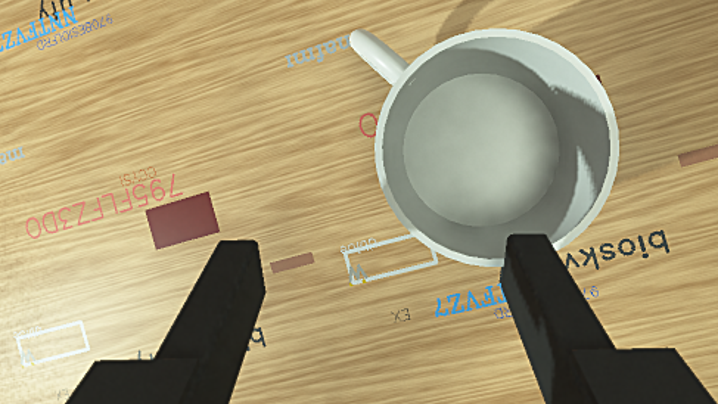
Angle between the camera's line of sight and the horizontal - 77 deg
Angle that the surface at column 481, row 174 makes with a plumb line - 90 deg
